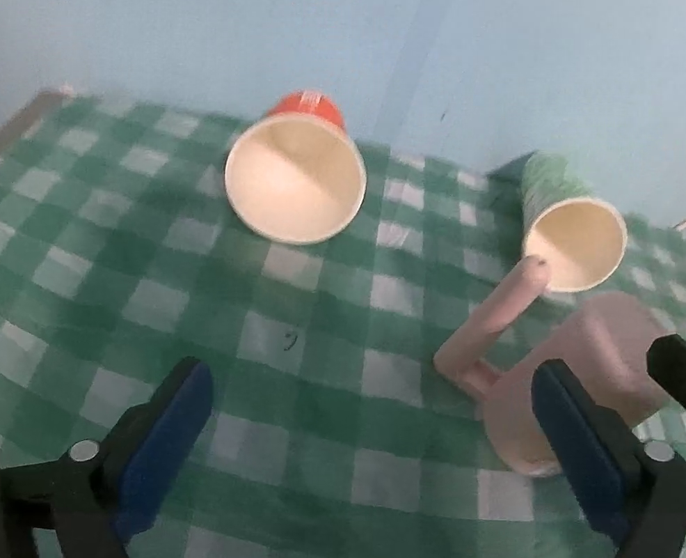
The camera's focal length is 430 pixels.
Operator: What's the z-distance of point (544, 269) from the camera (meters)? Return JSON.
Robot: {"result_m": 0.178}
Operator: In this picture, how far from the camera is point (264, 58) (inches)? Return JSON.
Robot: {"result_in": 12.9}
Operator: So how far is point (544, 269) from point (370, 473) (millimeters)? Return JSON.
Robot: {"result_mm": 128}
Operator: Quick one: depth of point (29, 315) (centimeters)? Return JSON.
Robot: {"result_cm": 19.6}
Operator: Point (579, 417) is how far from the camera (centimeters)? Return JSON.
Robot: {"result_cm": 8.1}
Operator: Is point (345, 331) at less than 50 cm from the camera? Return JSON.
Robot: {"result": true}
